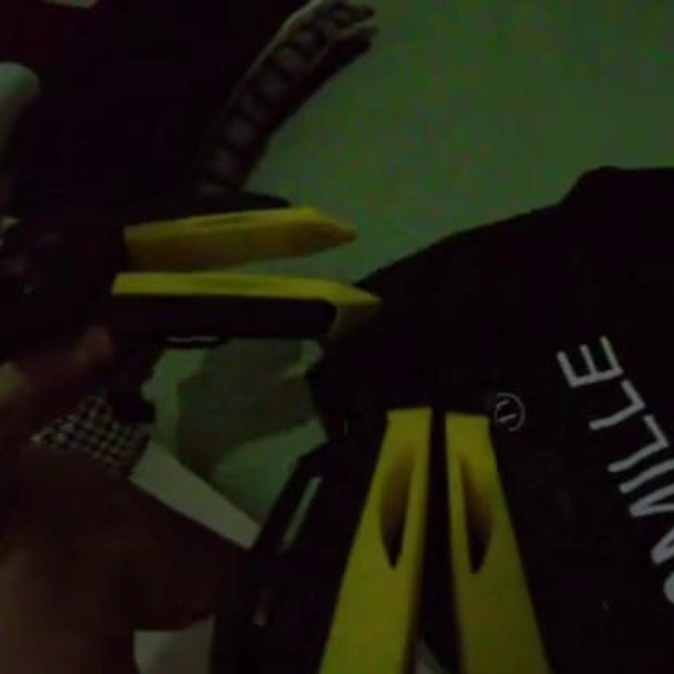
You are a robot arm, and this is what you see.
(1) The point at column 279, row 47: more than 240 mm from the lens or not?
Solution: yep
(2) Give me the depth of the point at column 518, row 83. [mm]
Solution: The camera is 441 mm from the point at column 518, row 83.
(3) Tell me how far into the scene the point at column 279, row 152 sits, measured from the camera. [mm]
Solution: 521 mm.
